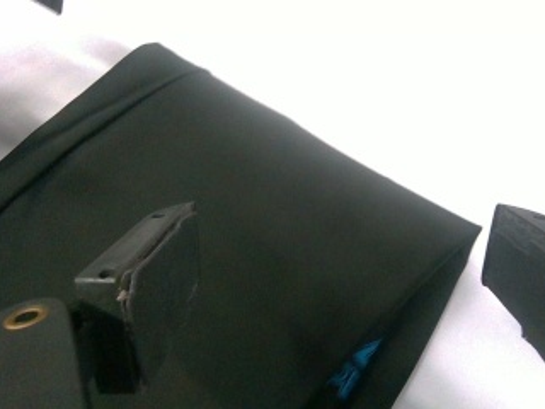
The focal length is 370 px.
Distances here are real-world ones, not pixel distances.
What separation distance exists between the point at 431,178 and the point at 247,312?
0.118 meters

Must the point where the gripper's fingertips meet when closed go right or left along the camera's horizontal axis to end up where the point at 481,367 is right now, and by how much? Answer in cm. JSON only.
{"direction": "right", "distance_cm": 6.6}

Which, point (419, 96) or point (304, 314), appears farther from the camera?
point (419, 96)

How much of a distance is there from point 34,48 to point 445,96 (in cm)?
29.0

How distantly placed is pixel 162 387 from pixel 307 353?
5.9cm

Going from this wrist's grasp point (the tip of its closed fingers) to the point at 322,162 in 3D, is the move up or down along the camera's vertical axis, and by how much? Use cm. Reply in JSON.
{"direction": "up", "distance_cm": 3.1}

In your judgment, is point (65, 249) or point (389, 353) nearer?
point (389, 353)

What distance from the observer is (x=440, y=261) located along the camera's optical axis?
0.159 metres

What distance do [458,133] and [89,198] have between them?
0.205 m

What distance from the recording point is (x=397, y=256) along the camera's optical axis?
0.536ft

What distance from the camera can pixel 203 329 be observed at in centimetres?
15.9

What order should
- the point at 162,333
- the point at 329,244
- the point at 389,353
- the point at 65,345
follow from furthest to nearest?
1. the point at 329,244
2. the point at 389,353
3. the point at 162,333
4. the point at 65,345

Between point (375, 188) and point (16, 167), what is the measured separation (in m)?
0.194

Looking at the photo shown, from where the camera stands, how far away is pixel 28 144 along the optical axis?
22.3 centimetres

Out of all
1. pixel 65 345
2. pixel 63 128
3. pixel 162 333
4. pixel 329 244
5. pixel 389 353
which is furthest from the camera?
pixel 63 128

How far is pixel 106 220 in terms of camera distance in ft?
0.624

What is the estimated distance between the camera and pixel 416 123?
0.695ft

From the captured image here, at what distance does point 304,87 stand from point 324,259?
4.80 inches

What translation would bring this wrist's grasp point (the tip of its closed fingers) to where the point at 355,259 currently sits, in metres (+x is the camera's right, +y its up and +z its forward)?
(0.019, -0.017, 0.054)

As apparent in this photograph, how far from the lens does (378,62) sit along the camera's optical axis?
242mm

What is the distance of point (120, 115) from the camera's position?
22.2 cm

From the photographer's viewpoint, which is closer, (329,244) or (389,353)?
(389,353)

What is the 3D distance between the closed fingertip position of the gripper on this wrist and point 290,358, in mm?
66

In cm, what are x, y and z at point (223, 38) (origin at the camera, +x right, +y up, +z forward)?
(-3.4, 12.0, 27.0)

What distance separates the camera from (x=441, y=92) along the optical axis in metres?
0.222

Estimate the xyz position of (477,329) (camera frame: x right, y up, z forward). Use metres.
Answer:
(0.087, -0.053, 0.149)

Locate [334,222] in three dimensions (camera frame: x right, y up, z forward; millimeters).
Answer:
(30, -9, 175)
